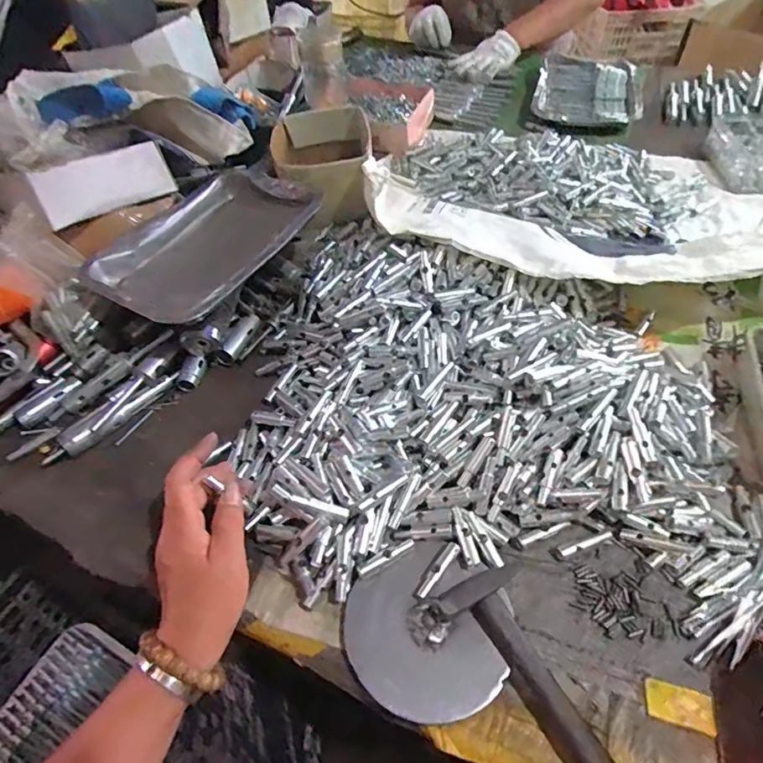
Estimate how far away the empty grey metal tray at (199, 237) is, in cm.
58.8
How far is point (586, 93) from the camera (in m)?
0.902
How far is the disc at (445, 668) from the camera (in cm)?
37.9
